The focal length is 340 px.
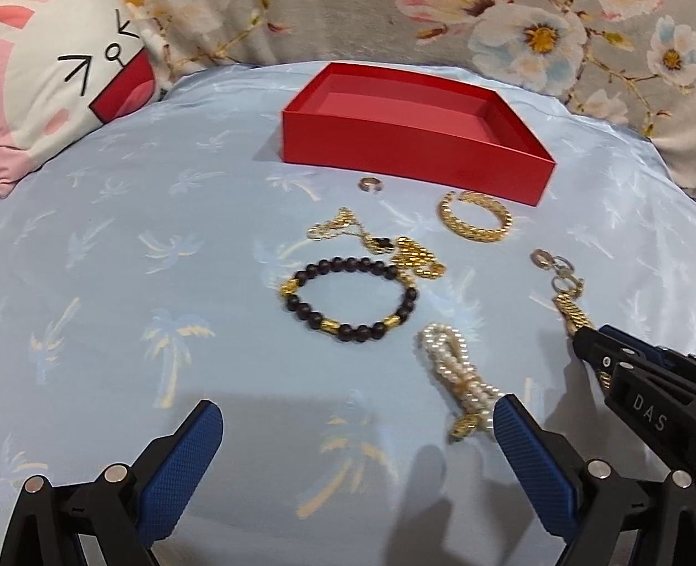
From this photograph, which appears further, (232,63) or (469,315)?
(232,63)

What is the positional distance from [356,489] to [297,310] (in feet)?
0.294

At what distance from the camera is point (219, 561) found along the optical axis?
0.289 feet

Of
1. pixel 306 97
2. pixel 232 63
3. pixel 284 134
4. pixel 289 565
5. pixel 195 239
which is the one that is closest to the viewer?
pixel 289 565

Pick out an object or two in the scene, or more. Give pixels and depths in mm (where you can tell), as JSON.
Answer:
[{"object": "gold chain", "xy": [410, 253]}, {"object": "pearl bracelet", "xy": [456, 374]}, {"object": "red box", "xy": [410, 146], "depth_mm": 262}, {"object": "gold watch", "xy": [567, 304], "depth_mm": 191}, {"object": "black bead bracelet", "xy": [349, 298]}, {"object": "blue sheet", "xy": [78, 329], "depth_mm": 150}]

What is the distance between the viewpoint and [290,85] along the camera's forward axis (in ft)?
1.442

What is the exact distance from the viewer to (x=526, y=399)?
14.7 centimetres

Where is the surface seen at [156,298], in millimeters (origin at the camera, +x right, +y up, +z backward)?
(-108, -7, -171)

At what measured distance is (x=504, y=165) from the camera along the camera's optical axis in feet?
0.848

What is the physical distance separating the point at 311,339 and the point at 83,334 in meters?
0.133

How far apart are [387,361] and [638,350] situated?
0.141m

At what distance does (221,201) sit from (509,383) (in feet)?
0.745

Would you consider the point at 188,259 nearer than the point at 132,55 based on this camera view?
Yes

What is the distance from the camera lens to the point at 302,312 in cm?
16.8

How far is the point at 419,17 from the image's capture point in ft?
1.414

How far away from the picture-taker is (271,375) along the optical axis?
0.148m

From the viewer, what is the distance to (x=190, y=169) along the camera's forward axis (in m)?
0.275

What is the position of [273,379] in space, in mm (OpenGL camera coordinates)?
(-34, -43, -147)
